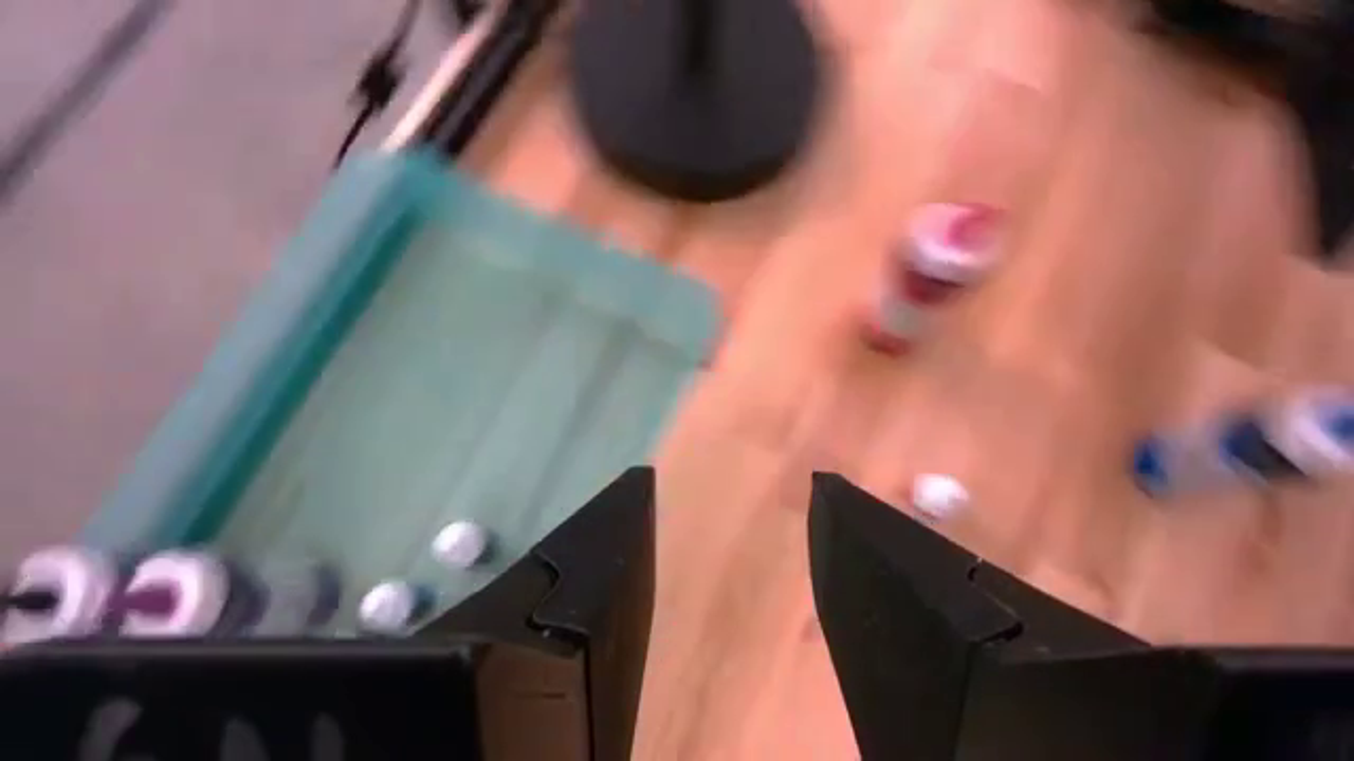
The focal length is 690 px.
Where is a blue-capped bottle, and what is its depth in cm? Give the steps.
Position in the image: (1281, 442)
Endpoints: (1240, 411), (1249, 485)
Size in pixels = √((1249 − 1240)² + (485 − 411)²) = 75 px
Real size ≈ 3.0 cm
Distance from the camera = focal length × real size ÷ size in pixels = 690 × 3.0 ÷ 75 = 27.6 cm
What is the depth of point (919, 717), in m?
0.068
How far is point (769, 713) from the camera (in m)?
0.305
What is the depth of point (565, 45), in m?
0.376
